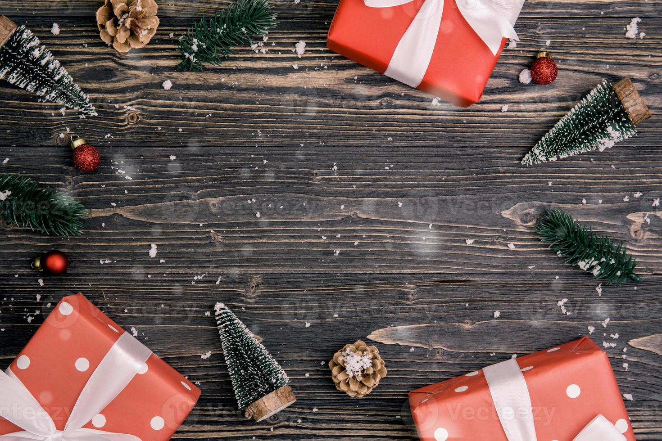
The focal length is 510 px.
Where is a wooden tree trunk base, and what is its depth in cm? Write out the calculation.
Pixel: (270, 404)
Edges: (246, 416), (292, 393)
Apparent span = √((292 − 246)² + (416 − 393)²) = 51 px
Actual span ≈ 3.7 cm
Distance from the camera = focal length × actual span ÷ apparent span = 510 × 3.7 ÷ 51 = 37.0 cm
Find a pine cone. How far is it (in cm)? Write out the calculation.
Pixel: (357, 369)
Edges: (336, 388), (378, 350)
Apparent span = √((378 − 336)² + (388 − 350)²) = 57 px
Actual span ≈ 4.2 cm
Distance from the camera = focal length × actual span ÷ apparent span = 510 × 4.2 ÷ 57 = 37.6 cm
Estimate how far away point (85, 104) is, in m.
0.39
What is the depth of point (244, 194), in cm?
39.5
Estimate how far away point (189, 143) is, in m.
0.40
